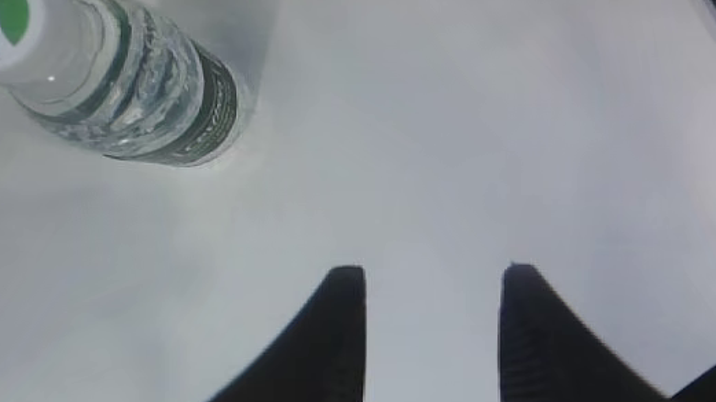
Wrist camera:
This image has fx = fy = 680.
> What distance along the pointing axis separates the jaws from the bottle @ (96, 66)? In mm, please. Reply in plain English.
Only counting the approach direction, the bottle @ (96, 66) is forward of the fingertip plane by 116 millimeters.
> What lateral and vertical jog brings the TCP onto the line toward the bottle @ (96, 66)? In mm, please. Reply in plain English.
Before approaching the bottle @ (96, 66), the arm must first move 110 millimeters to the left and 13 millimeters up.
